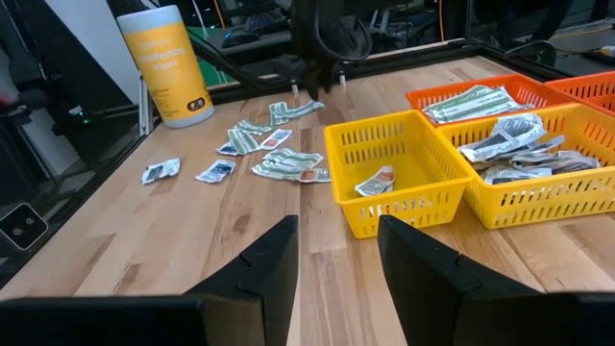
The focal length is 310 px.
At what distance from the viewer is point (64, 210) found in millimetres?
435

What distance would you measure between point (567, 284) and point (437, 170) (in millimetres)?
138

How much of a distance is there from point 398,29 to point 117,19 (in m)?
2.83

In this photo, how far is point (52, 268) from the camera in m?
0.34

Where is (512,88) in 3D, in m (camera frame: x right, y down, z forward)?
(0.266, -0.113, 0.411)

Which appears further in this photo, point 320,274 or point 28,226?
point 28,226

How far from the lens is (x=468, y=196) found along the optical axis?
288 millimetres

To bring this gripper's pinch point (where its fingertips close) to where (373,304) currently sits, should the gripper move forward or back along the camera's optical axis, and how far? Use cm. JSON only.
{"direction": "forward", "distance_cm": 12.5}

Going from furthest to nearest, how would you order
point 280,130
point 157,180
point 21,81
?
point 21,81
point 280,130
point 157,180

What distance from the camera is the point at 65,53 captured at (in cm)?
115.8

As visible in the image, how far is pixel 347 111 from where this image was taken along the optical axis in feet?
1.80

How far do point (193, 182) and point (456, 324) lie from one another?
1.391ft

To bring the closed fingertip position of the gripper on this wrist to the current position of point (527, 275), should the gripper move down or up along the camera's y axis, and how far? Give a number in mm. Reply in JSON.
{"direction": "down", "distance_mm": 56}

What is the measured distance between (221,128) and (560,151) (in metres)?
0.51

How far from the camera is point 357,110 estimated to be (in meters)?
0.55

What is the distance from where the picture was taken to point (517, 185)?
23.7cm

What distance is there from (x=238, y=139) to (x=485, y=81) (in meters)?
0.37

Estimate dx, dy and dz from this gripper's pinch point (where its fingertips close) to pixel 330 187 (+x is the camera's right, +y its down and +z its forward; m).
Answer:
(0.011, -0.003, 0.260)

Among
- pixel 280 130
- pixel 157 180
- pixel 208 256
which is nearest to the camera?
pixel 208 256

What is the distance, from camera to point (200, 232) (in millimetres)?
344

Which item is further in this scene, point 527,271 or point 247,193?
point 247,193

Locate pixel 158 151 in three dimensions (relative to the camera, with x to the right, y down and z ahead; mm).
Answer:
(-272, -40, 552)

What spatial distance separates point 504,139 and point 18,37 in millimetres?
1053

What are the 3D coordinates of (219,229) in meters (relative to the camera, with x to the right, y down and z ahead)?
(-0.100, 0.060, 0.341)

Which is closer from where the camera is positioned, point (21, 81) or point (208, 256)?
point (208, 256)

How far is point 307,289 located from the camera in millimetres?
256

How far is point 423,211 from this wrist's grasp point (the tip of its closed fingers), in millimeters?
179
